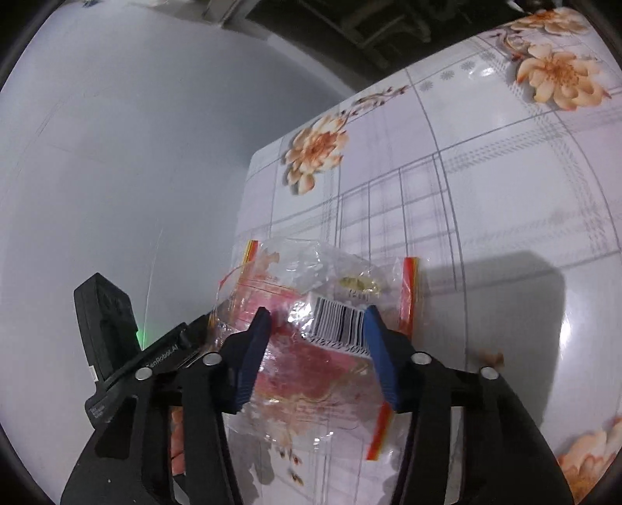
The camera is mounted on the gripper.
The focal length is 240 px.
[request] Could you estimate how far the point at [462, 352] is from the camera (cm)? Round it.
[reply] 9
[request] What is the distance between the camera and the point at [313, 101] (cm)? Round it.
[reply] 59
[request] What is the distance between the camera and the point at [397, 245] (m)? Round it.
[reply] 0.14
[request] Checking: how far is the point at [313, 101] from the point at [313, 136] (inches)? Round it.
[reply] 18
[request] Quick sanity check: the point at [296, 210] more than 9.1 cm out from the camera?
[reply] yep
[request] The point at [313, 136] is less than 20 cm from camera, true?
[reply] nope
